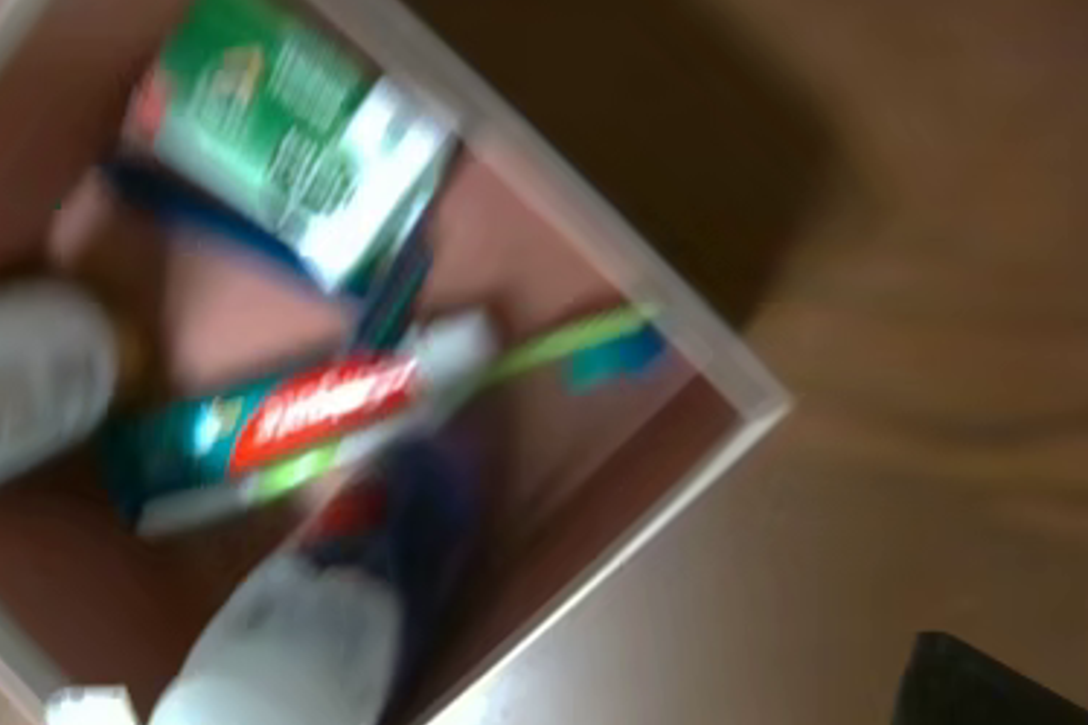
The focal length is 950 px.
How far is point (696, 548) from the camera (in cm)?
29.7
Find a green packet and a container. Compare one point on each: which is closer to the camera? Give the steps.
Green packet: pixel (312, 144), depth ≈ 27.2 cm
Container: pixel (94, 604), depth ≈ 30.0 cm
Depths: 27.2 < 30.0
Closer to the camera: green packet
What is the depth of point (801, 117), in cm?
27.0
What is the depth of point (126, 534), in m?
0.336
